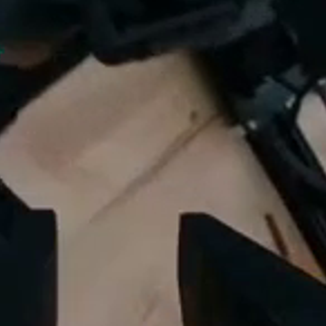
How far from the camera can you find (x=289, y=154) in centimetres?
78.3

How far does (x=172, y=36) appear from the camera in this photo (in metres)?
0.315

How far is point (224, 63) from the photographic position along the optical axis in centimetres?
75.9

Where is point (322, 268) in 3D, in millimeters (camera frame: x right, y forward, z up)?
(166, 808, -112)

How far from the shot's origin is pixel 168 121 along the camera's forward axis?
0.696 m

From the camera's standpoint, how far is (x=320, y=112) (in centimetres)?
91.5

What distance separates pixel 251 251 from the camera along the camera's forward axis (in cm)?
9.3

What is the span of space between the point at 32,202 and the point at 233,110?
297 mm

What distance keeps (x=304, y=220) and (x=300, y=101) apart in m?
0.126

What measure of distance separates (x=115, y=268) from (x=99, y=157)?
94mm

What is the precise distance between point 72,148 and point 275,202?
0.275m

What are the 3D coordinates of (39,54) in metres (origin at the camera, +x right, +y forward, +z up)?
(-0.052, 0.300, 0.046)

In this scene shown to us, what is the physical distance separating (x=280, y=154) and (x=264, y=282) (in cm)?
70.2

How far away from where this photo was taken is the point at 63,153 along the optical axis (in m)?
0.585

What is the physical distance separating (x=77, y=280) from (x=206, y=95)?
278 millimetres

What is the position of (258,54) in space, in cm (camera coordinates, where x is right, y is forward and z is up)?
(9.3, 74.1, 10.9)

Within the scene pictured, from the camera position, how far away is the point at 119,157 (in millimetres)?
630

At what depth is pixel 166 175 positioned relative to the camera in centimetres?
66.9
